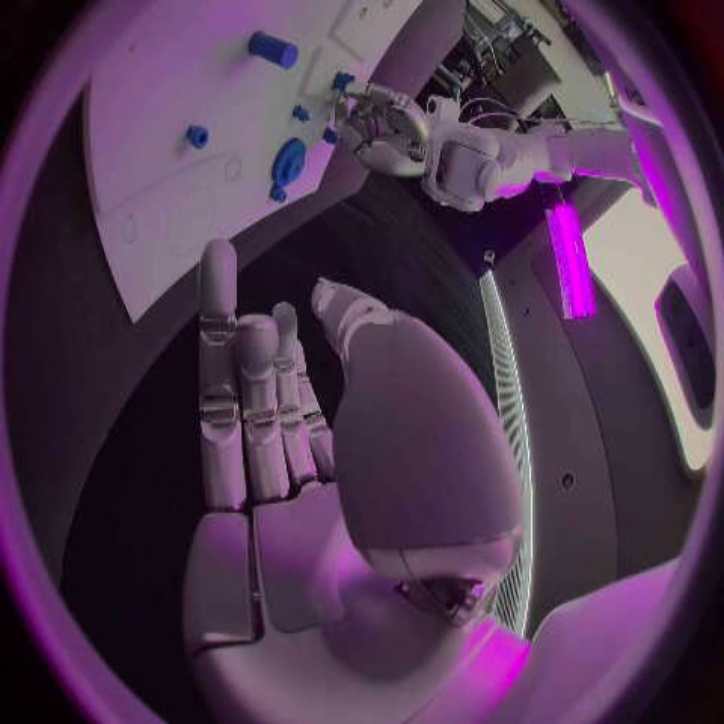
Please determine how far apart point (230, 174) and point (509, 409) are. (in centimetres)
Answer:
Roughly 194.6 cm.
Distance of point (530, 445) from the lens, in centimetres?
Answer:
Roughly 113.6 cm.
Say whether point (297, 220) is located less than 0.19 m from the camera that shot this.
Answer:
No.
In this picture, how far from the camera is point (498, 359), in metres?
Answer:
Roughly 1.741 m.
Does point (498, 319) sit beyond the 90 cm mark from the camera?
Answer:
Yes.
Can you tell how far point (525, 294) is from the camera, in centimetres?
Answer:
Roughly 180.0 cm.
